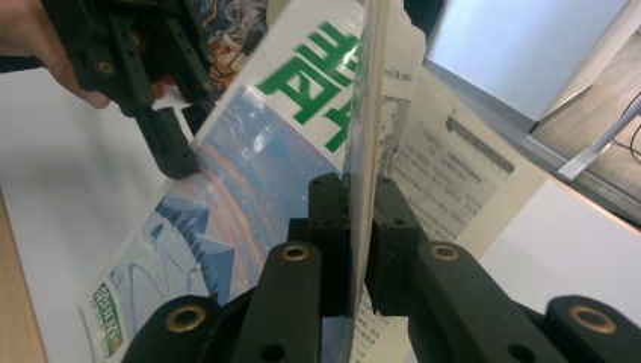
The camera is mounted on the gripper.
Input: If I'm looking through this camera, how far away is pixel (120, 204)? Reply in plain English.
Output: It's about 11.6 inches away.
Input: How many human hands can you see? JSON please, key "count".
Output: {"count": 1}
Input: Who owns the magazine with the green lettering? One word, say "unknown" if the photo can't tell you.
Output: Unknown
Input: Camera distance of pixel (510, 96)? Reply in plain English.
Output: Around 66.7 inches.
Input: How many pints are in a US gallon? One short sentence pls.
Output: There are 8 US pints in a US gallon.
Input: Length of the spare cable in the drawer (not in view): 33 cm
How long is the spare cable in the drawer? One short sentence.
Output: The spare cable is 33 cm long.
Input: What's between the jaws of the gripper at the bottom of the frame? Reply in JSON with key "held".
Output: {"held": "thin glossy sheet or cover, seen edge-on"}
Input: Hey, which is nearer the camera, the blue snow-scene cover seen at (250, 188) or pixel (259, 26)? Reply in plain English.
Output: The blue snow-scene cover seen at (250, 188), it seems.
